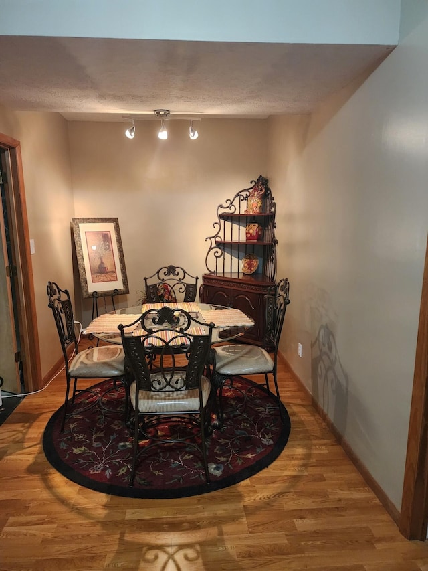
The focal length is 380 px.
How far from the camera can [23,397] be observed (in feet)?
10.4

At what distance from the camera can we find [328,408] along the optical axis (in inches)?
107

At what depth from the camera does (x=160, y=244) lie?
15.2ft

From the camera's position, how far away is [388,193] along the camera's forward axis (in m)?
1.86

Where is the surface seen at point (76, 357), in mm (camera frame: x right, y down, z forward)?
(-1014, 528, 2775)

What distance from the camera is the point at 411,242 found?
169cm

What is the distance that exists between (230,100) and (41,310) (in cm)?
238

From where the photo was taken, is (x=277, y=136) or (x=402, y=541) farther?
(x=277, y=136)

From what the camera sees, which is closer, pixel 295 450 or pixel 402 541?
pixel 402 541

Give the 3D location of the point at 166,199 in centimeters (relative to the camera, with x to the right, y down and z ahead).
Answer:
(-58, -103, 454)

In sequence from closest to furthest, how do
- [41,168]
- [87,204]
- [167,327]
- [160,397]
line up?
1. [160,397]
2. [167,327]
3. [41,168]
4. [87,204]

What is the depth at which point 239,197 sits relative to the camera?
4.51m

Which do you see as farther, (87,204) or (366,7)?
(87,204)

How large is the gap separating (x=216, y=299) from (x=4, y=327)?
2.17m

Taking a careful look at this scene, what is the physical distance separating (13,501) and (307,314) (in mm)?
2337

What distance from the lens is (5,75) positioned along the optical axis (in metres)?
2.04

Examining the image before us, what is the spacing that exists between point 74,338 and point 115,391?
66 cm

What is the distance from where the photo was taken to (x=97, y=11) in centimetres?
160

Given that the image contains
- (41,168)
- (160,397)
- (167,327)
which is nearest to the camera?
(160,397)

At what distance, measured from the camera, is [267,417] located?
2.83 m

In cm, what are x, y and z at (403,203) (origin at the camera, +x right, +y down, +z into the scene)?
(87, -38, 173)

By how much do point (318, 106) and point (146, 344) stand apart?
2.07 m

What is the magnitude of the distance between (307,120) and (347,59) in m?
1.14
